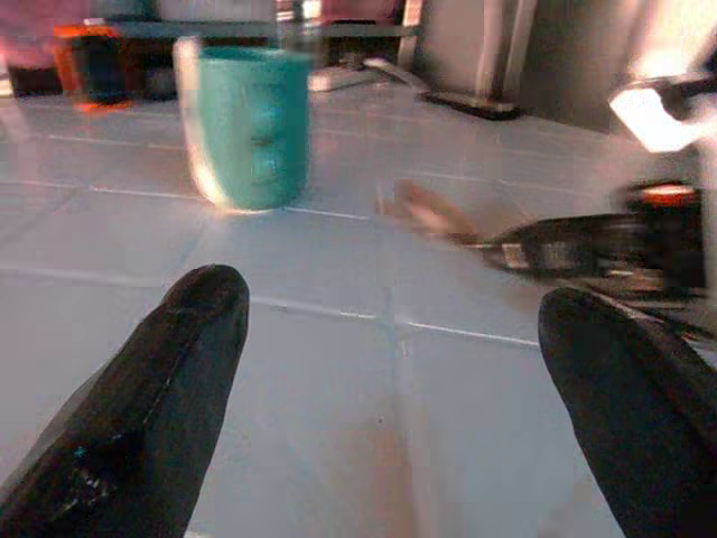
What's the depth to the point at (490, 281)? -> around 24.2 cm
Report the depth value at the point at (67, 209). -> around 29.0 cm
Camera-to-point at (465, 495) range? -> around 13.7 cm
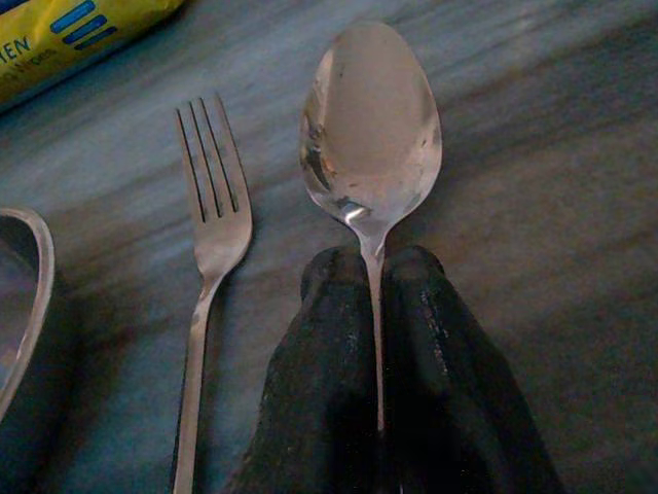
What's the depth to the point at (386, 80)? -> around 12.5 cm
Report the depth value at the point at (100, 176). -> around 20.6 cm
Camera-to-point at (219, 309) range? -> around 12.5 cm
